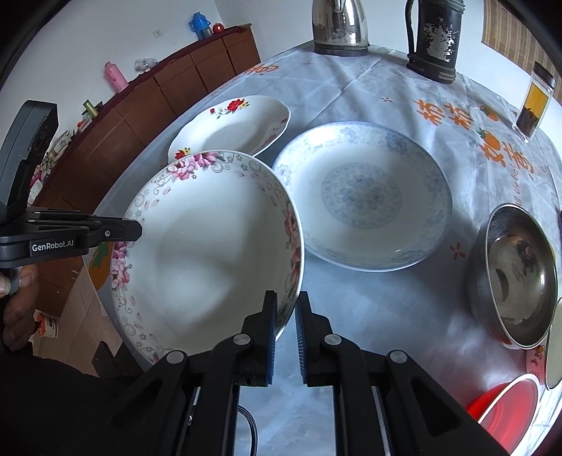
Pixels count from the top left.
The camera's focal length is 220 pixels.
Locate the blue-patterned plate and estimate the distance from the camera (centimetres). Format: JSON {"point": [362, 196], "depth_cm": 20}
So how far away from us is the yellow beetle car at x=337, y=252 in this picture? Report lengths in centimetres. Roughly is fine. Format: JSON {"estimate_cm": null}
